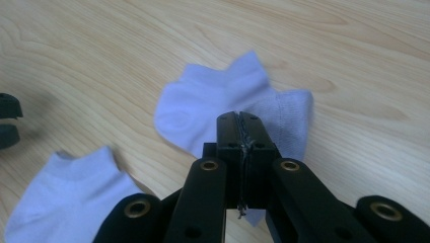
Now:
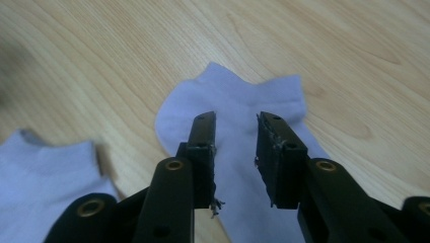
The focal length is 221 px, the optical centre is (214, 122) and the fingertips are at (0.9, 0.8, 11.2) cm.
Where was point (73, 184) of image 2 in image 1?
[100, 182]
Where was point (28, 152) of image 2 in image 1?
[64, 166]
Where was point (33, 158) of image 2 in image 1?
[68, 169]
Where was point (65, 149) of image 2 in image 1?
[89, 157]
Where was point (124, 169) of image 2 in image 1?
[136, 163]
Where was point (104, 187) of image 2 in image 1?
[124, 179]
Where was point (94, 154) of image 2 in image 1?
[112, 156]
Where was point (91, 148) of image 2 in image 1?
[108, 151]
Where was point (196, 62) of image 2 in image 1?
[177, 68]
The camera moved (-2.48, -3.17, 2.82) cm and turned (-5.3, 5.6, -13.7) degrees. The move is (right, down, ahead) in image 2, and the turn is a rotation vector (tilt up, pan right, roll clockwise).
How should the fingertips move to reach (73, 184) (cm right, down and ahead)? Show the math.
Same point in image 1: (100, 182)
Lens distortion: small
Without the rotation = (100, 182) rotated by (5.3, -5.6, 13.7) degrees = (64, 131)
Disparity in y = 131 - 184 = -53 px
Pixels from centre = 131 - 122 = 9 px
Depth = (focal length * move down - pixels from centre * move ahead) / disparity = (221 * (-3.17) - 9 * 2.82) / (-53) = (-700.57 - 25.38) / (-53) = -725.95 / (-53) = 13.7 cm
Right of the camera = (x - centre x) * depth / focal length = (73 - 214) * 13.7 / 221 = -8.7 cm
Down from the camera = (y - centre y) * depth / focal length = (184 - 122) * 13.7 / 221 = 3.8 cm
From the fingertips = (right, down, depth) - fingertips = (-8.7, 3.8, 13.7) - (0.9, 0.8, 11.2) = (-9.6, 3.0, 2.5) cm
Would the fingertips close on that exact spot? no
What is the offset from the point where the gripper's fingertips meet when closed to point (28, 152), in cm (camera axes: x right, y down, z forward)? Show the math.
Same point in image 1: (64, 166)
Lens distortion: small
Without the rotation = (64, 166) rotated by (5.3, -5.6, 13.7) degrees = (27, 106)
Disparity in y = 106 - 152 = -46 px
Pixels from centre = 106 - 122 = -16 px
Depth = (focal length * move down - pixels from centre * move ahead) / disparity = (221 * (-3.17) - (-16) * 2.82) / (-46) = (-700.57 - (-45.12)) / (-46) = -655.45 / (-46) = 14.2 cm
Right of the camera = (x - centre x) * depth / focal length = (28 - 214) * 14.2 / 221 = -12.0 cm
Down from the camera = (y - centre y) * depth / focal length = (152 - 122) * 14.2 / 221 = 1.9 cm
From the fingertips = (right, down, depth) - fingertips = (-12.0, 1.9, 14.2) - (0.9, 0.8, 11.2) = (-12.9, 1.1, 3.0) cm
Would the fingertips close on that exact spot? no
